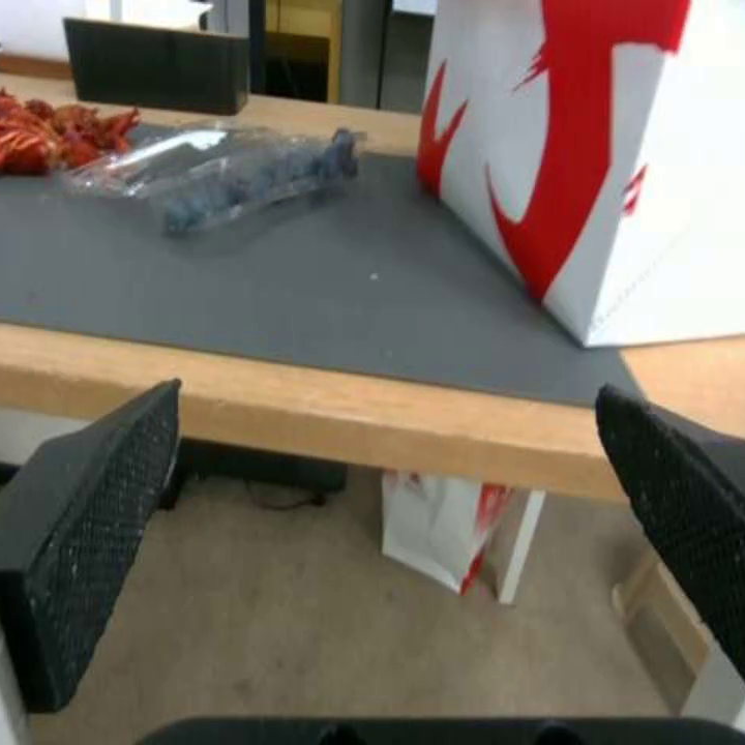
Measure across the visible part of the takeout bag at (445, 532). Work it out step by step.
Physical size ≈ 23.9 cm
Edges: (383, 521), (487, 540)
Apparent size = sqrt((487 - 383)^2 + (540 - 521)^2) = 106 px
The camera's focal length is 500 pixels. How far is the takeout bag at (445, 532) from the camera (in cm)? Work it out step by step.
Distance from the camera = focal length * physical size / apparent size = 500 * 23.9 / 106 = 112.7 cm
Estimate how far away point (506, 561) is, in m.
1.132
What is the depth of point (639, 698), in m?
1.056
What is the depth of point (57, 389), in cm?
26.4
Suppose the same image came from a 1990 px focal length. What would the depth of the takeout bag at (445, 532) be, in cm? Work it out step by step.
Distance from the camera = focal length * physical size / apparent size = 1990 * 23.9 / 106 = 448.7 cm
